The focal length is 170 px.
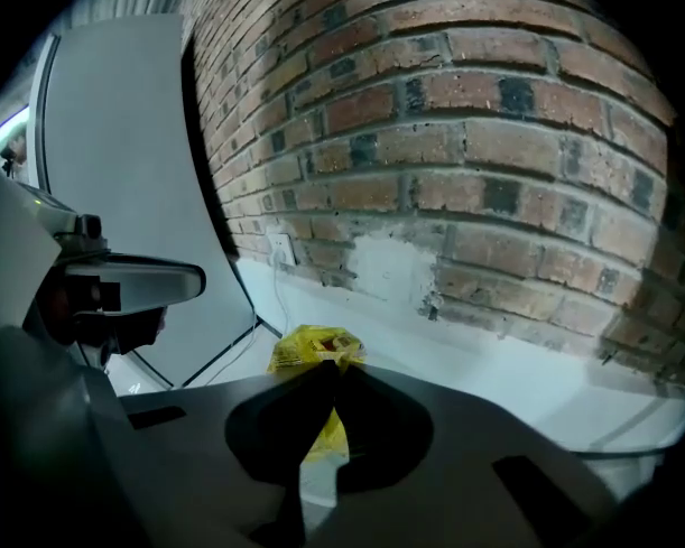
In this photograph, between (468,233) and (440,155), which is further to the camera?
(468,233)

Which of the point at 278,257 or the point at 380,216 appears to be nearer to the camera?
the point at 380,216

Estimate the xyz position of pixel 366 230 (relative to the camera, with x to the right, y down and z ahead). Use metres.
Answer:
(0.038, -0.070, 0.266)

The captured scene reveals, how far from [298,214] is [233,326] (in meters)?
0.643

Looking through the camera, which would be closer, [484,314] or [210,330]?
[484,314]

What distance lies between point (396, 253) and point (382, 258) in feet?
0.085

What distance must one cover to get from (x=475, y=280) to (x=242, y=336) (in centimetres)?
90.2

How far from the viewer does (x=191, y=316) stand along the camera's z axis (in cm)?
50.6

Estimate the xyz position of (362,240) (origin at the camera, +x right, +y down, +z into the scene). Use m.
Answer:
(0.034, -0.056, 0.280)

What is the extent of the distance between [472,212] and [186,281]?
28.8 centimetres

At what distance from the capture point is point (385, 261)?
0.902 ft

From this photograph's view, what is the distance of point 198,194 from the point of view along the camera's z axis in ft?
1.477

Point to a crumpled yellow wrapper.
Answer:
(313, 349)

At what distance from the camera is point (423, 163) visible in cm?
17.2

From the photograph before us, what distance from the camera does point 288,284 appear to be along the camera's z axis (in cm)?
46.0

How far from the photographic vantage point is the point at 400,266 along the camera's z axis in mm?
262

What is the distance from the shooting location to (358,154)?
20.9cm

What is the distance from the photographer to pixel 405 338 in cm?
30.9
